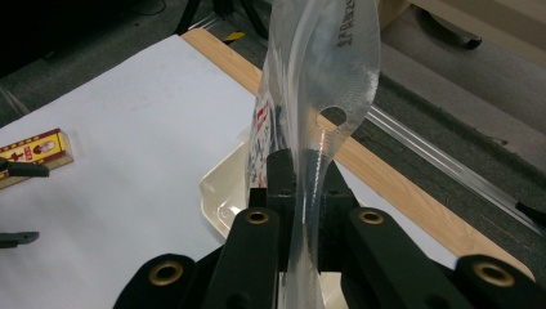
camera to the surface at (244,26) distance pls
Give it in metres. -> Approx. 1.6m.
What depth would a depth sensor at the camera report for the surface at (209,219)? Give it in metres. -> Approx. 0.4m.
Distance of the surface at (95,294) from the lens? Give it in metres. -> Approx. 0.4m.
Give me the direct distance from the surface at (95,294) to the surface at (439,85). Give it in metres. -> Approx. 1.6m.
